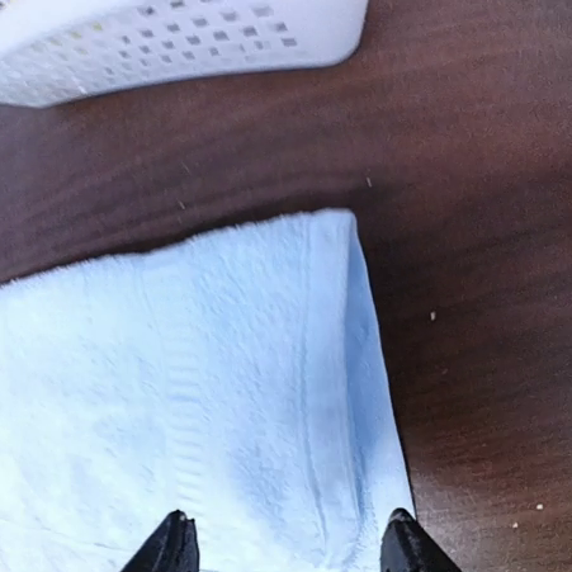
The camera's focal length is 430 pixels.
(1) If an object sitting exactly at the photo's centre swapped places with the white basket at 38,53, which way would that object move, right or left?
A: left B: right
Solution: A
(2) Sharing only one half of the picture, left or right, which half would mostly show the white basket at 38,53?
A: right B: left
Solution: B
